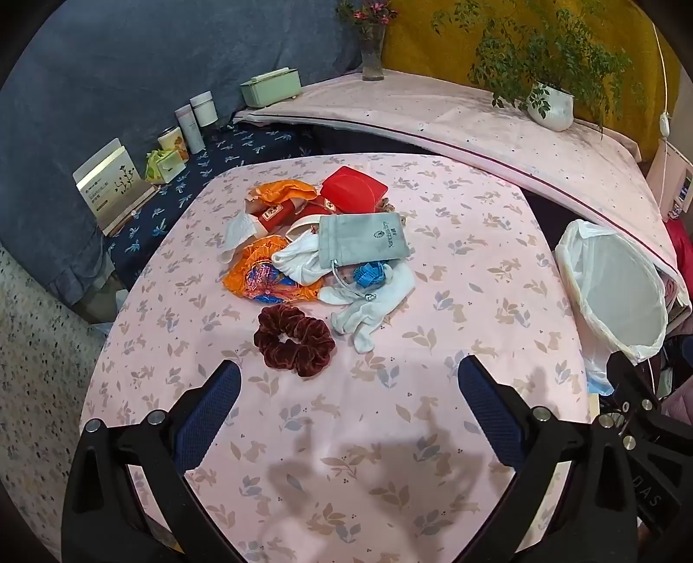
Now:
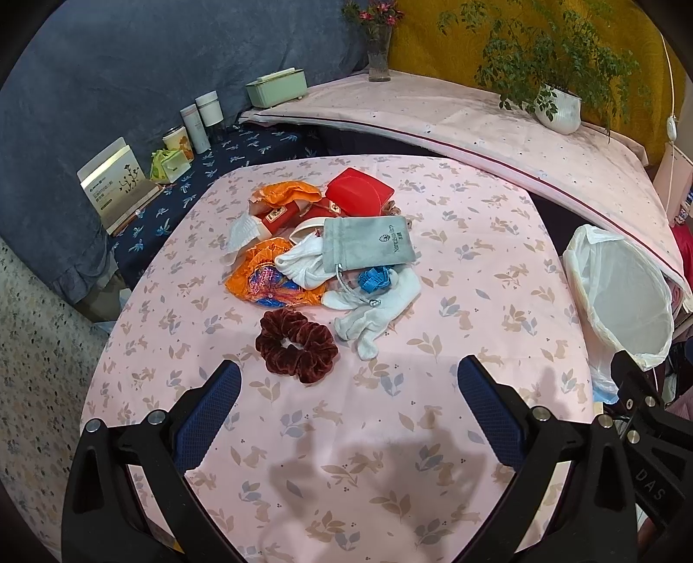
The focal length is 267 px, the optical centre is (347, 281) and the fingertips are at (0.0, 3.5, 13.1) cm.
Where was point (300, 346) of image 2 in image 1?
[298, 341]
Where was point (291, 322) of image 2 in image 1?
[288, 317]
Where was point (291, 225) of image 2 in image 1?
[287, 223]
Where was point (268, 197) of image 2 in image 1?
[264, 196]
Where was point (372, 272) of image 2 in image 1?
[367, 267]
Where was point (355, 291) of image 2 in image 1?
[351, 286]
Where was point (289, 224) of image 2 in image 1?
[285, 221]
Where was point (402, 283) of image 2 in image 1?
[396, 278]
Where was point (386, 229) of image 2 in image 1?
[380, 225]
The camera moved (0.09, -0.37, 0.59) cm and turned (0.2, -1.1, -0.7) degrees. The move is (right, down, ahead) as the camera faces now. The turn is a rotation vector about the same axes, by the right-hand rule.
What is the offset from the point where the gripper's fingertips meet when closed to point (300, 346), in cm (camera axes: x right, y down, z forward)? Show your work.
In image 1: (298, 341)
Lens distortion: small
With the camera's turn undone = (298, 341) rotated by (-0.2, 1.1, 0.7) degrees = (303, 341)
Disparity in y = 341 − 346 = -5 px, too small to triangulate
Depth ≈ 25.9 cm
Right of the camera ≈ -4.7 cm
Down from the camera ≈ 6.5 cm
From the fingertips = (right, down, depth) − fingertips = (-4.7, 6.5, 25.9) − (0.0, 3.5, 13.1) = (-4.7, 3.0, 12.8) cm
Would the fingertips close on that exact spot? no
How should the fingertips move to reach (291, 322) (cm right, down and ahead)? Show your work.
In image 1: (288, 317)
Lens distortion: small
With the camera's turn undone = (288, 317) rotated by (-0.2, 1.1, 0.7) degrees = (293, 317)
Disparity in y = 317 − 322 = -5 px, too small to triangulate
Depth ≈ 25.7 cm
Right of the camera ≈ -5.5 cm
Down from the camera ≈ 4.1 cm
From the fingertips = (right, down, depth) − fingertips = (-5.5, 4.1, 25.7) − (0.0, 3.5, 13.1) = (-5.5, 0.6, 12.6) cm
Would the fingertips close on that exact spot? no
